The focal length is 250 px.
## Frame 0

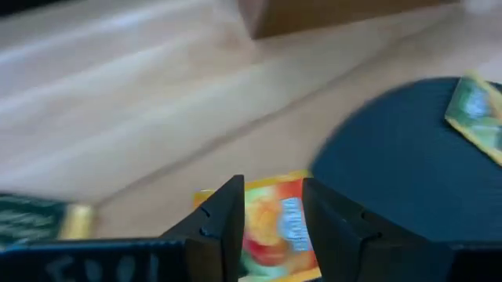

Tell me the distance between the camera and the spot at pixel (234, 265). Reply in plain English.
Maybe 8.3 centimetres.
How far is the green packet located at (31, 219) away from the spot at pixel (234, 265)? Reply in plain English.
It's about 12.1 centimetres.
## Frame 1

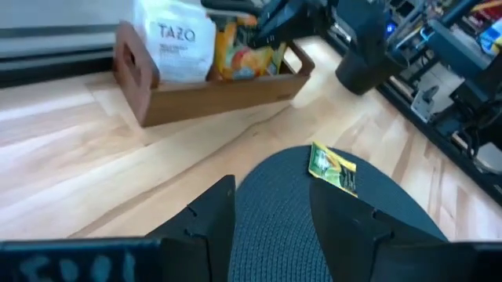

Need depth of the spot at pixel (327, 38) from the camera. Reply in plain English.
Looks like 63.6 centimetres.
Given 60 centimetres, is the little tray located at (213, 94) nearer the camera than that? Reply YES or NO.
YES
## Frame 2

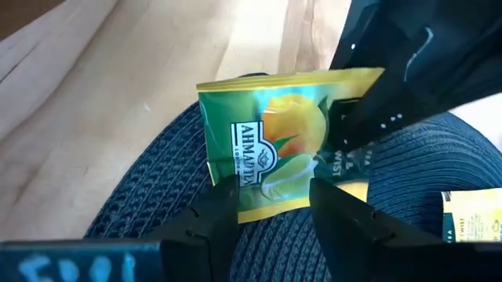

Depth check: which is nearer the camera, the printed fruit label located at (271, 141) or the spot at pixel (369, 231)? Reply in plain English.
The spot at pixel (369, 231) is closer to the camera.
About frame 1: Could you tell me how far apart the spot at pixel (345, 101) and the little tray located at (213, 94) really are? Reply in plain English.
The distance is about 31.7 centimetres.
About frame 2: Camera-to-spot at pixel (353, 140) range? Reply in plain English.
About 10.5 centimetres from the camera.
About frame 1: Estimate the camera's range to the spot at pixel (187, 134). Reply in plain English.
Close to 26.3 centimetres.
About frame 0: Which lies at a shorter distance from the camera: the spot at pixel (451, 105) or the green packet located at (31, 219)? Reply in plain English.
The green packet located at (31, 219) is closest.
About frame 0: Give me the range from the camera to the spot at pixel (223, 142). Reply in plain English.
Maybe 16.8 centimetres.
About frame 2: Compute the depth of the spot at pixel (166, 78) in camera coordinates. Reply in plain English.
11.5 centimetres, roughly.
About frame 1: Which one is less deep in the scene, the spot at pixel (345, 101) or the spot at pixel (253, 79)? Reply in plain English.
It's the spot at pixel (253, 79).
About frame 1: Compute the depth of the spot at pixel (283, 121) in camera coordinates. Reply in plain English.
About 35.6 centimetres from the camera.
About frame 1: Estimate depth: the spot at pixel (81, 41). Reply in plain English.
The spot at pixel (81, 41) sits about 25.0 centimetres away.
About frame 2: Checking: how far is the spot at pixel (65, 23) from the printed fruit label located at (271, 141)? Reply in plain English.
About 9.7 centimetres, straight-line.
